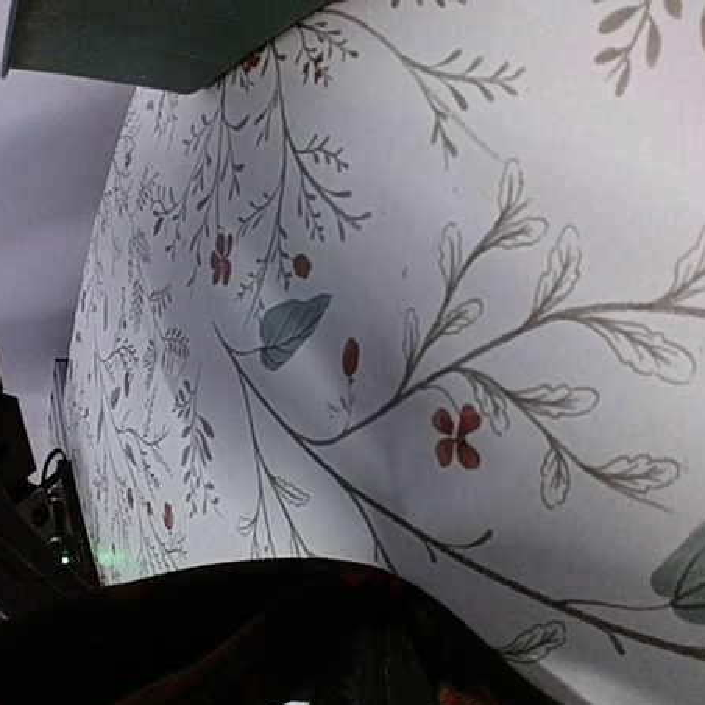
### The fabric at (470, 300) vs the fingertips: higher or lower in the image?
higher

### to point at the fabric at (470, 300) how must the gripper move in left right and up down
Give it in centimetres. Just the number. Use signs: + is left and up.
-1.6, 6.0

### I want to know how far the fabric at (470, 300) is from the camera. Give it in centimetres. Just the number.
9.0

